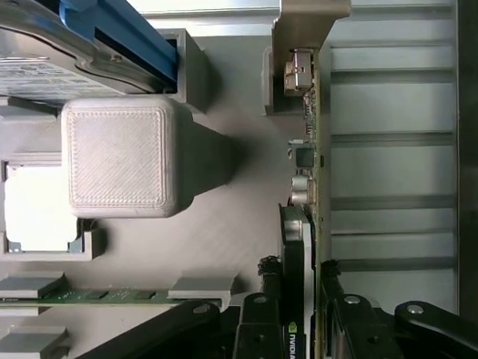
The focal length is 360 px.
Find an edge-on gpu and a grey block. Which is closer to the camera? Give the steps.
Edge-on gpu: at (306, 164), depth ~ 15.2 cm
Grey block: at (120, 156), depth ~ 8.1 cm
Comparison: 8.1 < 15.2
Answer: grey block
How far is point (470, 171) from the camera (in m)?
0.208
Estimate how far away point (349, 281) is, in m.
0.227
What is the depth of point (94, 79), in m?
0.149
